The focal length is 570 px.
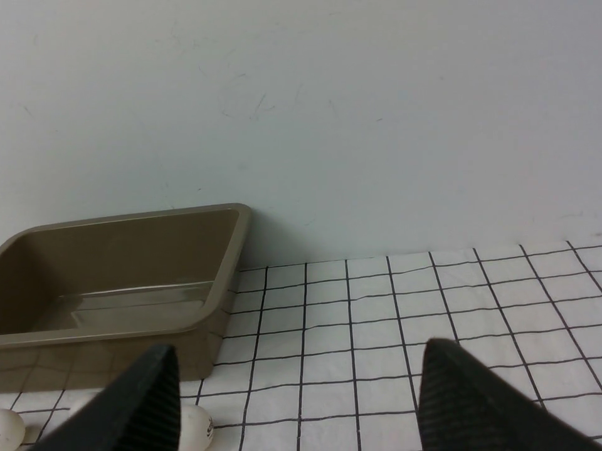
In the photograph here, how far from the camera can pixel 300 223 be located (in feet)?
2.17

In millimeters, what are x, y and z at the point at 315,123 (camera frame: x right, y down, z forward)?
(15, -108, 600)

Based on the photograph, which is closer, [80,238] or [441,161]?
[441,161]

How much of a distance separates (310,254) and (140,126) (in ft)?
0.80

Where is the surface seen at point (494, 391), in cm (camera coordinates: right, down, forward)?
(3.1, 2.6, 9.2)

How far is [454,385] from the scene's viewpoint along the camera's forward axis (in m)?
0.10

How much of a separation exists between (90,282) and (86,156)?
0.16 metres

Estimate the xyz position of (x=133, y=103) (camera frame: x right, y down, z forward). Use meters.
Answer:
(-0.180, -0.132, 0.611)

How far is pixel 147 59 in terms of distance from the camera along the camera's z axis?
584mm

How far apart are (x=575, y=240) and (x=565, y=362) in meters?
0.20

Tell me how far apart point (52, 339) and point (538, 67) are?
505mm

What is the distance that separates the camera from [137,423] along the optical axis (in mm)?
89

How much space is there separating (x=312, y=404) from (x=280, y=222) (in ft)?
0.79

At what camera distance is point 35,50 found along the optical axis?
0.59 meters

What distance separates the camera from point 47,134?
2.100 ft

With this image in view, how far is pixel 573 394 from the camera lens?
0.45 m

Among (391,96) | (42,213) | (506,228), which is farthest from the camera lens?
(42,213)

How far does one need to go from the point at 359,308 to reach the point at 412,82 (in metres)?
0.23

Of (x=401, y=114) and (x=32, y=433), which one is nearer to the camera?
(x=32, y=433)

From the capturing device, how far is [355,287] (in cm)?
62.5

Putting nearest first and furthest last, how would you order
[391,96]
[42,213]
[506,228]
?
[391,96], [506,228], [42,213]

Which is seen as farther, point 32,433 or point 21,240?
point 21,240

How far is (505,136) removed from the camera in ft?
1.92
